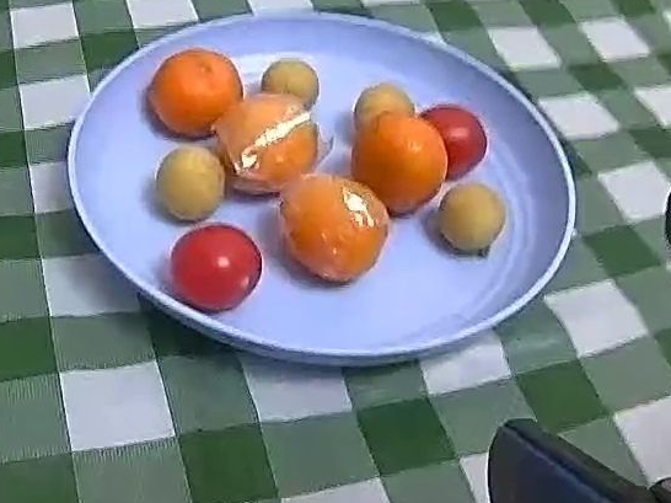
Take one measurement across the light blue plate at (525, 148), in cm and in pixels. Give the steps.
True span ≈ 19.7 cm
Edges: (66, 160), (574, 216)
Apparent span = √((574 − 66)² + (216 − 160)²) = 511 px
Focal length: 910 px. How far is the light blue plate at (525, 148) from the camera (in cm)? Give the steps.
Distance from the camera = focal length × true span ÷ apparent span = 910 × 19.7 ÷ 511 = 35.1 cm
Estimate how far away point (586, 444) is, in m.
0.283
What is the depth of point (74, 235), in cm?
35.0
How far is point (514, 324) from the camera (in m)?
0.321
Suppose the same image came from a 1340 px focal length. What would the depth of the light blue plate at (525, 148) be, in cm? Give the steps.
Distance from the camera = focal length × true span ÷ apparent span = 1340 × 19.7 ÷ 511 = 51.7 cm
